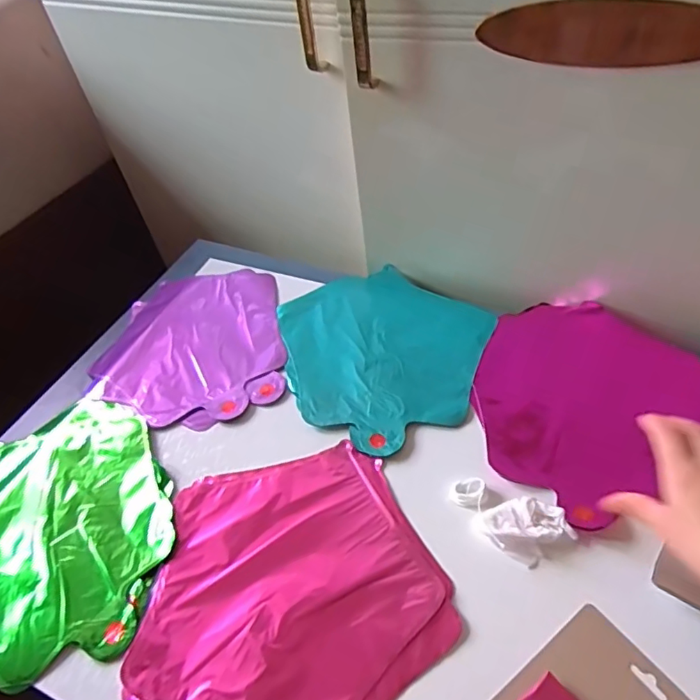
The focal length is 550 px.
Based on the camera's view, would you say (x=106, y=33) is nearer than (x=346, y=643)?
No

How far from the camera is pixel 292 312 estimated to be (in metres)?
0.671

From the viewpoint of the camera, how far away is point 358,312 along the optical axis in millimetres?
657

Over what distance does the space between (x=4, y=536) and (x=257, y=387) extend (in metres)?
0.267

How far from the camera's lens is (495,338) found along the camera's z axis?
60.2 centimetres

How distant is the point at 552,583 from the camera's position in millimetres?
430

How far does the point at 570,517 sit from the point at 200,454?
347 millimetres

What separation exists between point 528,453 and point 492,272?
25.7 centimetres

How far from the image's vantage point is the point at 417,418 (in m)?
0.541

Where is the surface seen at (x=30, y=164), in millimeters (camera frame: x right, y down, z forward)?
(-636, -369, 1087)

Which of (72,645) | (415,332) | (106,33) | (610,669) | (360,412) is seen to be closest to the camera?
(610,669)

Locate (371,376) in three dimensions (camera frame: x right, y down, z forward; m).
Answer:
(0.023, 0.029, 0.582)

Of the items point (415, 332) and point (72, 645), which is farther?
point (415, 332)

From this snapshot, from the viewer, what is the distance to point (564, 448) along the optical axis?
49.7cm

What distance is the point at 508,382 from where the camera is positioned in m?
0.559

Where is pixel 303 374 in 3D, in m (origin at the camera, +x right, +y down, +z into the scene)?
(-0.051, 0.026, 0.594)

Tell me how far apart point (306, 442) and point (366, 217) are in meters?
0.292

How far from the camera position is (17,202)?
1.091 m

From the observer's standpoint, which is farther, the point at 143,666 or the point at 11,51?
the point at 11,51

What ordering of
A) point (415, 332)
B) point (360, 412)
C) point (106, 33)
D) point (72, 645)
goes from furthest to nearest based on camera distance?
point (106, 33), point (415, 332), point (360, 412), point (72, 645)

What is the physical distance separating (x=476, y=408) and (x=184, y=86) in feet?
2.983

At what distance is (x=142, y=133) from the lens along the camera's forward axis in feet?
3.364

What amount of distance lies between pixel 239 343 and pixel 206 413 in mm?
97
